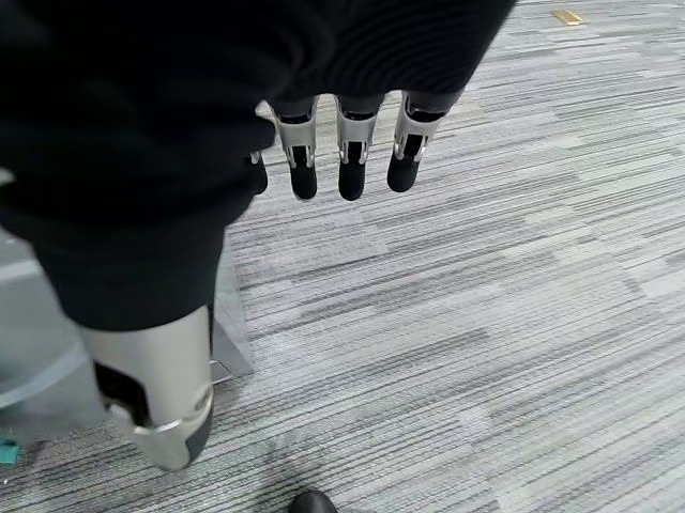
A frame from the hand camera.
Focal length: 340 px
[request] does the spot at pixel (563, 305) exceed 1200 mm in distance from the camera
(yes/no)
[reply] No
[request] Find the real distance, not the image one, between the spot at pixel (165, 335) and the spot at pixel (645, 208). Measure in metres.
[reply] 1.016 m
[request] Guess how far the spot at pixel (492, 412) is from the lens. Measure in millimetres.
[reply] 528 mm
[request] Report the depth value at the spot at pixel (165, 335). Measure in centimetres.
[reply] 6.6 cm
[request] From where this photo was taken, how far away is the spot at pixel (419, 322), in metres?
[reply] 0.592 m
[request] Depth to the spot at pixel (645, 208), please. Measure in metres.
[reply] 0.745 m
